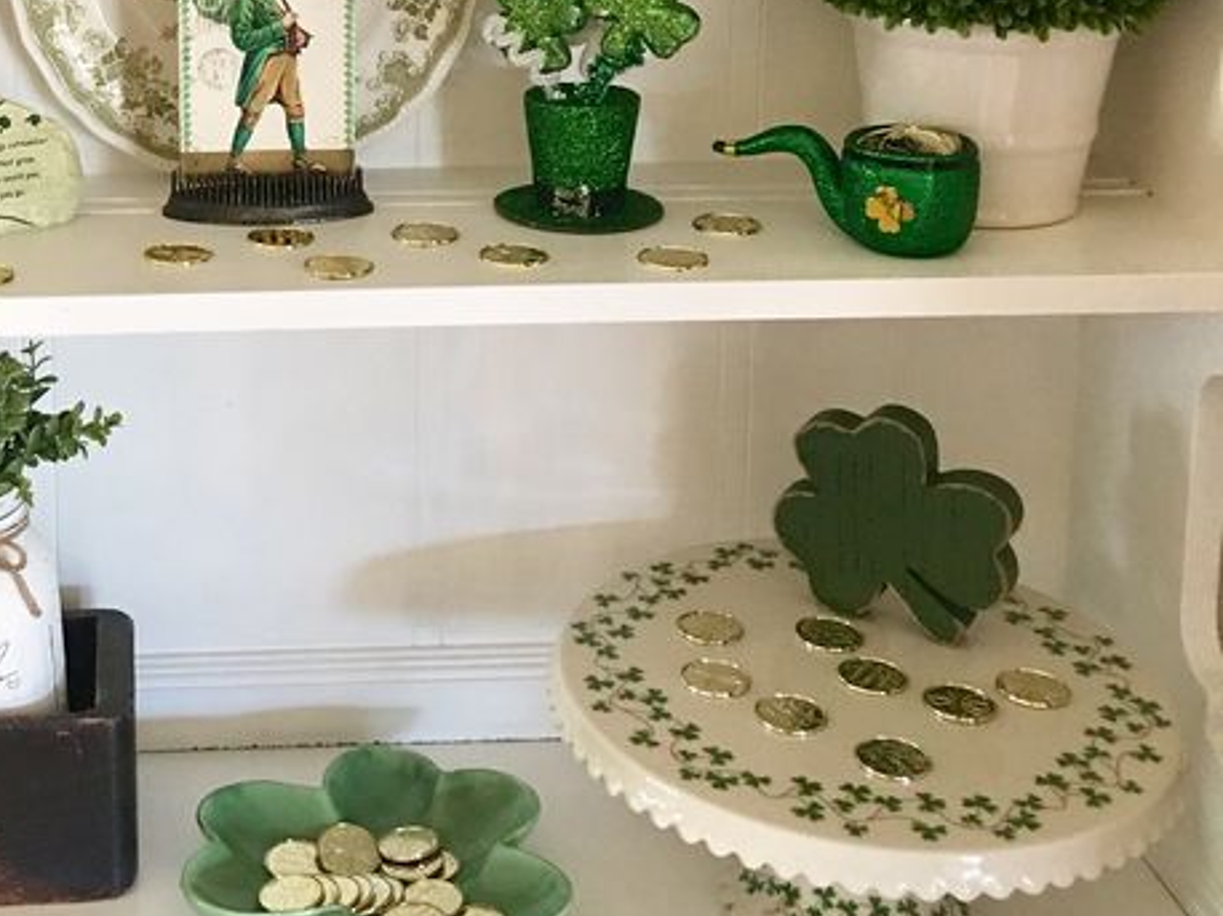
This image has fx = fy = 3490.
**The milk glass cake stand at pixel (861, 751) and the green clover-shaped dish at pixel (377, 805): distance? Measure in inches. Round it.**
11

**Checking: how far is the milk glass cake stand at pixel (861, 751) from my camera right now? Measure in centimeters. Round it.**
162

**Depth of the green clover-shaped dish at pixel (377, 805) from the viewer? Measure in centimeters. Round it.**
176

